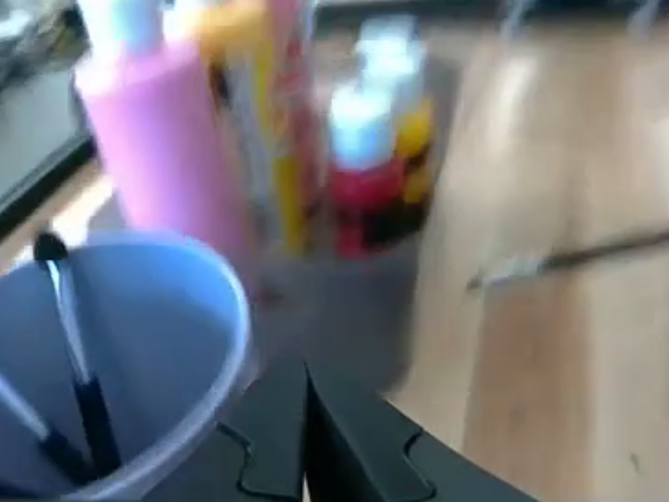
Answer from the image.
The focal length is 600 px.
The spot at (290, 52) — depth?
Roughly 0.325 meters.
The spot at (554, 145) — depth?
Roughly 0.405 meters.
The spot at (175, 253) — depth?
Roughly 0.133 meters.
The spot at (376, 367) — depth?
Roughly 0.245 meters.
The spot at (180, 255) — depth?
Roughly 0.133 meters.
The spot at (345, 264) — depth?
Roughly 0.206 meters.
